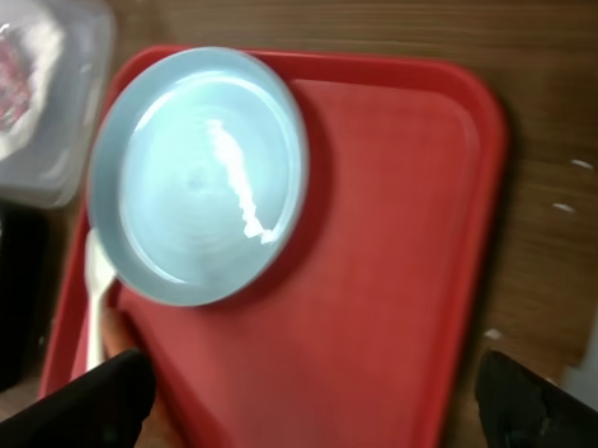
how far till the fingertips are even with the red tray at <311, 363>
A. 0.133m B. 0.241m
A
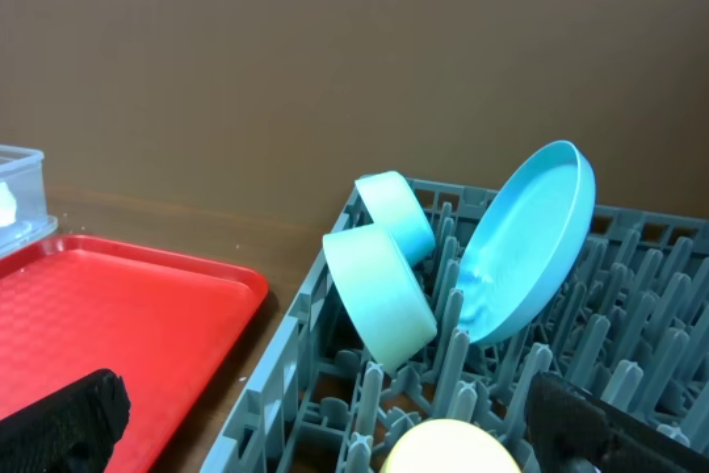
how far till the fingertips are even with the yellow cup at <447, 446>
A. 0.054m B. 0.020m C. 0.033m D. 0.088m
A
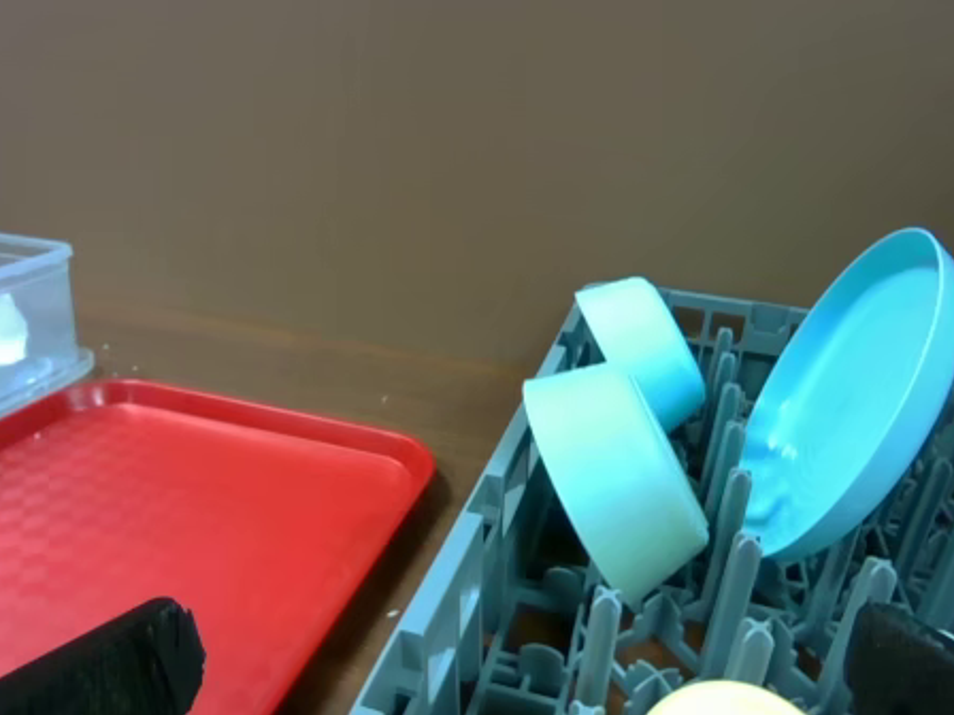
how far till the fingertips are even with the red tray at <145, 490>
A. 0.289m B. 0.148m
A
